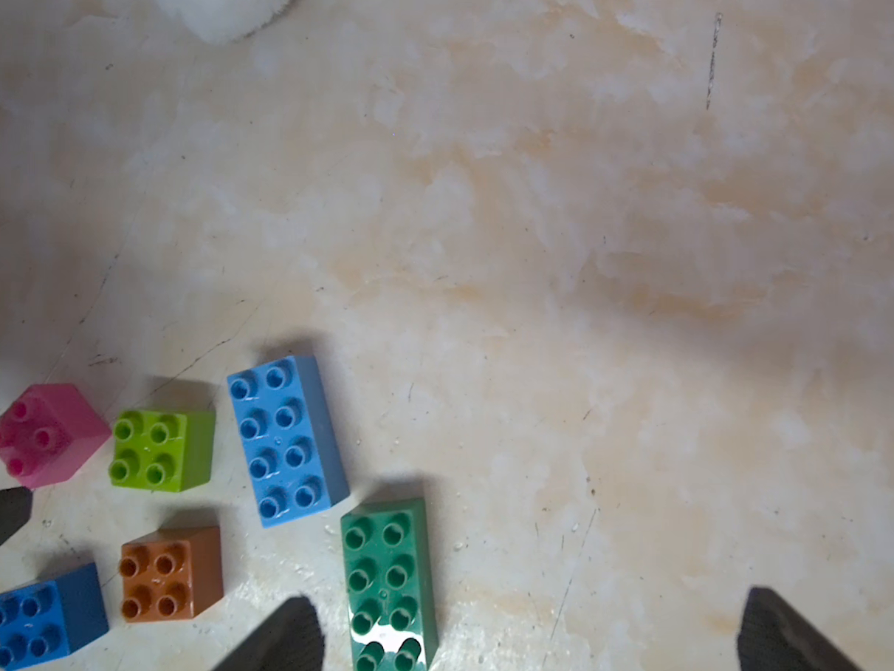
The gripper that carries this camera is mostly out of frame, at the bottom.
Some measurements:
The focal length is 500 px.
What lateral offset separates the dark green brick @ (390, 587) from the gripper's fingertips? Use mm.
56 mm left
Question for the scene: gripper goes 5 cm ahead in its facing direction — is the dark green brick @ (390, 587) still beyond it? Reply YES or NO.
YES
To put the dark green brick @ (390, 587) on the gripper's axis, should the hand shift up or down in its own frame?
down
